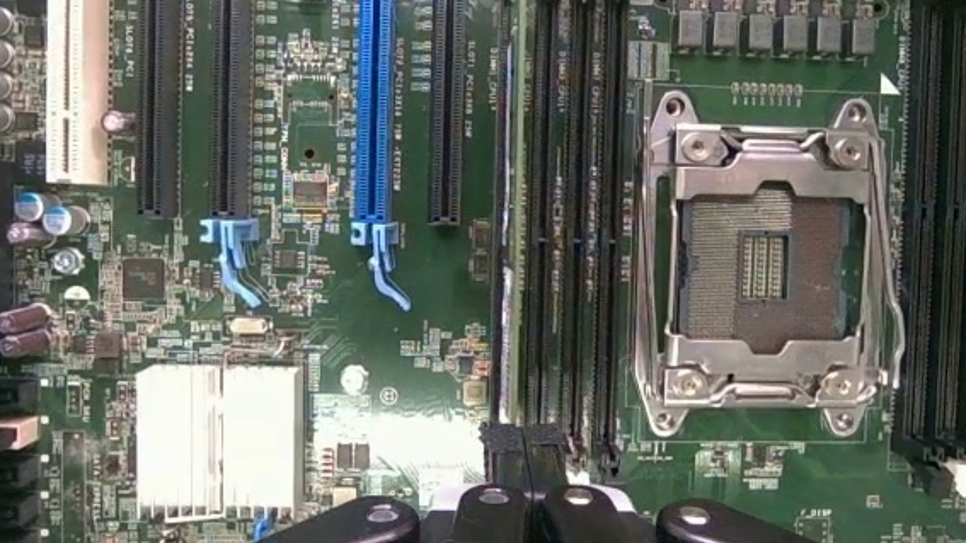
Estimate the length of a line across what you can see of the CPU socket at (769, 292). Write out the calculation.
Real size ≈ 8.3 cm
Edges: (769, 128), (769, 407)
Size in the image = 407 − 128 = 279 px
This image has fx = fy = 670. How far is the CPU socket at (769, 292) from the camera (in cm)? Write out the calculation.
Depth = focal length × real size / size in the image = 670 × 8.3 / 279 = 19.9 cm
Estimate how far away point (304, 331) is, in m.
0.198
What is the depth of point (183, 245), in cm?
19.5
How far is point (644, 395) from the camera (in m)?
0.201
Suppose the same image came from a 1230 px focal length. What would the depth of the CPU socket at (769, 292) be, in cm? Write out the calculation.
Depth = focal length × real size / size in the image = 1230 × 8.3 / 279 = 36.6 cm
